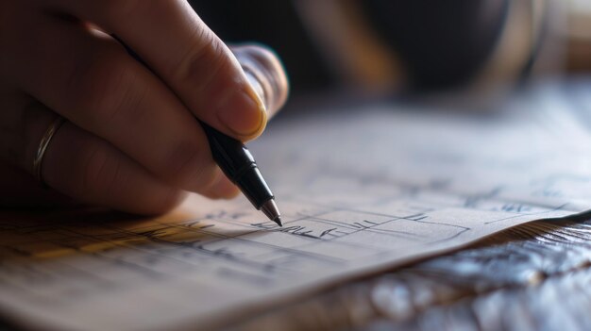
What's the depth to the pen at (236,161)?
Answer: 0.257 m
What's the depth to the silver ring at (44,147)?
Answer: 0.268 m
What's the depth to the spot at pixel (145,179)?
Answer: 0.266 m
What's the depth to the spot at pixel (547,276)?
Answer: 0.216 m
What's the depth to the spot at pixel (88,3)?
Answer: 0.248 m
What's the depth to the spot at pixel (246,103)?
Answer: 0.256 m
